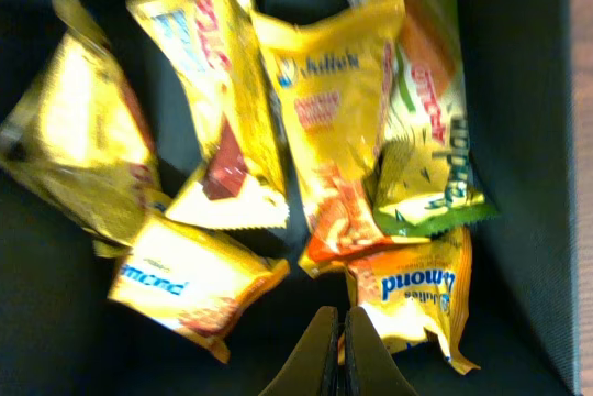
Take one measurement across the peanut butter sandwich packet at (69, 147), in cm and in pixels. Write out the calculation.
Physical size ≈ 5.5 cm
Edges: (32, 190), (127, 83)
Size in pixels = √((127 − 32)² + (190 − 83)²) = 143 px
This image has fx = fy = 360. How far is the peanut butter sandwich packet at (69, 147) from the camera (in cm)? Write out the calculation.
Distance from the camera = focal length × physical size / size in pixels = 360 × 5.5 / 143 = 13.8 cm
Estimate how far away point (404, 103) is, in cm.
15.1
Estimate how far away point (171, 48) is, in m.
0.144
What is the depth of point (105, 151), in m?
0.149
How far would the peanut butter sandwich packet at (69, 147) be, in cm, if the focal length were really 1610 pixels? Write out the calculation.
Distance from the camera = focal length × physical size / size in pixels = 1610 × 5.5 / 143 = 61.9 cm
